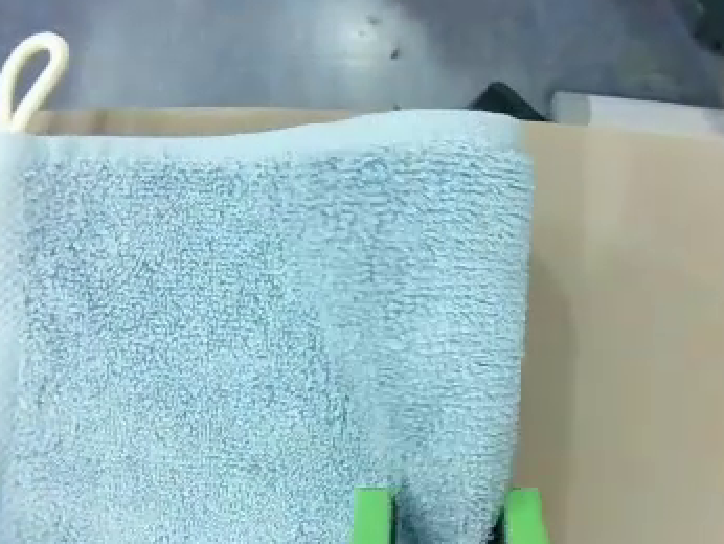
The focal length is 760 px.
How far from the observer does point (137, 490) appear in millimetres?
172

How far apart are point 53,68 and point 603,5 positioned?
3.352ft

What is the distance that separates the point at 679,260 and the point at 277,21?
1040 millimetres

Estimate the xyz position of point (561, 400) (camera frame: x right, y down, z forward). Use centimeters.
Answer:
(5.2, 3.3, 19.2)

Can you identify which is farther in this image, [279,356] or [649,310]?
[649,310]

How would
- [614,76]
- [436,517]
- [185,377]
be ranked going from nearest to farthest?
[436,517] → [185,377] → [614,76]

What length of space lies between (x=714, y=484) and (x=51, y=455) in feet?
0.574

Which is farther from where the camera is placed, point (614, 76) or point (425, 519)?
point (614, 76)

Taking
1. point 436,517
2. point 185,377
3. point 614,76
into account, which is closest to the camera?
point 436,517

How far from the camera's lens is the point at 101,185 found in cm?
18.6

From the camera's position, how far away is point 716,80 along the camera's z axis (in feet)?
3.350

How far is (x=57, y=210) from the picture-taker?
187mm

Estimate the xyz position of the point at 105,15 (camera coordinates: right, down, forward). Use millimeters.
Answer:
(-432, -433, 1182)

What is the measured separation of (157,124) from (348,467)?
0.386 feet

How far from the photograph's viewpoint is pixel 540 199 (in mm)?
195

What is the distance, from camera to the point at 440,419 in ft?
0.503

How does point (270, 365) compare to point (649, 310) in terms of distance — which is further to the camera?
point (649, 310)

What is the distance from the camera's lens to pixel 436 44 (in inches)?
42.94

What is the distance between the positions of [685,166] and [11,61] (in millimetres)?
194

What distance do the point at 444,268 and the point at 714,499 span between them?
0.104m

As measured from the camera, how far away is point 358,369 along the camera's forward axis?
0.525ft

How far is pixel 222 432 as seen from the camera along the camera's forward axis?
6.63 inches

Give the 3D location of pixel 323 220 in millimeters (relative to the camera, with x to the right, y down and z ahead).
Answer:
(-8, -11, 162)
